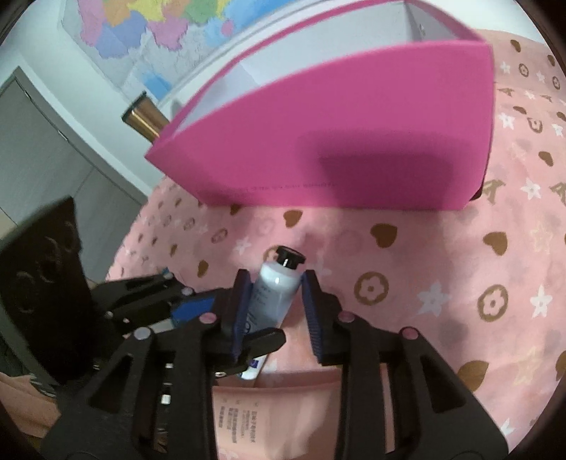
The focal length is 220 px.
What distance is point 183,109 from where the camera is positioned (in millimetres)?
229

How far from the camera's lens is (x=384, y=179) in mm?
114

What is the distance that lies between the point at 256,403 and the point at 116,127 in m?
1.109

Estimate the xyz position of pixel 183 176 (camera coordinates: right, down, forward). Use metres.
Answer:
(-0.106, -0.057, 0.210)

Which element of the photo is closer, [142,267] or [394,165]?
[394,165]

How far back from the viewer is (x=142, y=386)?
0.043m

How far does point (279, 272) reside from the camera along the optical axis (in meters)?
0.111

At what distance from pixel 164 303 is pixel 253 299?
0.063 meters

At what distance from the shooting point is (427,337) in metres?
0.085

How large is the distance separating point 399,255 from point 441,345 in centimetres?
6.0

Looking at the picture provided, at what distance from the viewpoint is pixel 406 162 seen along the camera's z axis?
0.095 metres

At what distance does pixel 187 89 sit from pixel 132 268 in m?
0.425

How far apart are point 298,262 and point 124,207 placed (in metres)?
1.449

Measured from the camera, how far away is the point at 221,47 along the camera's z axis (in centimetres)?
29.1

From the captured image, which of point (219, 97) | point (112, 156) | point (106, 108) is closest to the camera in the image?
point (219, 97)

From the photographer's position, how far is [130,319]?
0.111 metres

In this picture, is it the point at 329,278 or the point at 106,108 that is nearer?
the point at 329,278

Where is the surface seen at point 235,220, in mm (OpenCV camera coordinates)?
(-49, -10, 221)

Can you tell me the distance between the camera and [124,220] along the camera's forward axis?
1.133 metres

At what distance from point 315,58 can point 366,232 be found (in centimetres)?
27.2

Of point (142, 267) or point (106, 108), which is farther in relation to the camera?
point (106, 108)

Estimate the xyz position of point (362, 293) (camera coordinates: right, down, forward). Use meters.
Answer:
(0.047, 0.037, 0.119)

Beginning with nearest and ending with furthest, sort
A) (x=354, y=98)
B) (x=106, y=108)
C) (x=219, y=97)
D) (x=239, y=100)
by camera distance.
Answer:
1. (x=354, y=98)
2. (x=239, y=100)
3. (x=219, y=97)
4. (x=106, y=108)
